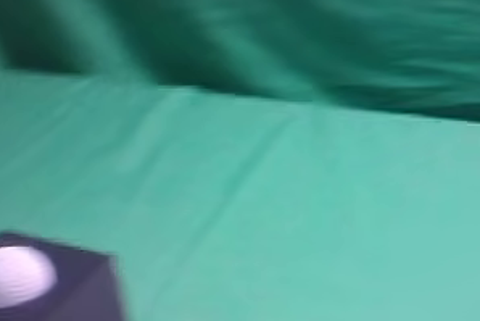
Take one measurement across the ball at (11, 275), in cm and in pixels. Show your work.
Physical span ≈ 3.3 cm
Edge pixels: (11, 247), (11, 307)
Apparent span = 307 - 247 = 60 px
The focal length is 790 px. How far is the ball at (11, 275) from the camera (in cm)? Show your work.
Distance = focal length * physical span / apparent span = 790 * 3.3 / 60 = 43.5 cm
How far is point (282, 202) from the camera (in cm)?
63.8
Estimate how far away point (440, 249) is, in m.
0.571
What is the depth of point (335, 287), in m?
0.544
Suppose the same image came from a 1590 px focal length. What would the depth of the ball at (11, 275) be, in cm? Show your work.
Distance = focal length * physical span / apparent span = 1590 * 3.3 / 60 = 87.5 cm
